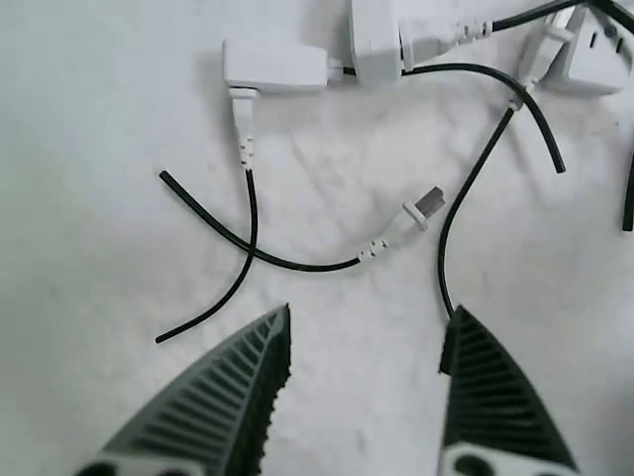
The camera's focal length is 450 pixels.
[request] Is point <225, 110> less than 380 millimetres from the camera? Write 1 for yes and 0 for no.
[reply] 1
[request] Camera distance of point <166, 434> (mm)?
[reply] About 83 millimetres.
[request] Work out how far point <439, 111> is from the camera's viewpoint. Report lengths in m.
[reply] Around 0.214 metres.
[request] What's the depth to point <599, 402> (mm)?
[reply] About 248 millimetres from the camera.
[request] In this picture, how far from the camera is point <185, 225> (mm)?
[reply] Close to 238 millimetres.
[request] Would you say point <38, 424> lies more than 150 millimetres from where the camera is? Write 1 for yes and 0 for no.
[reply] 1
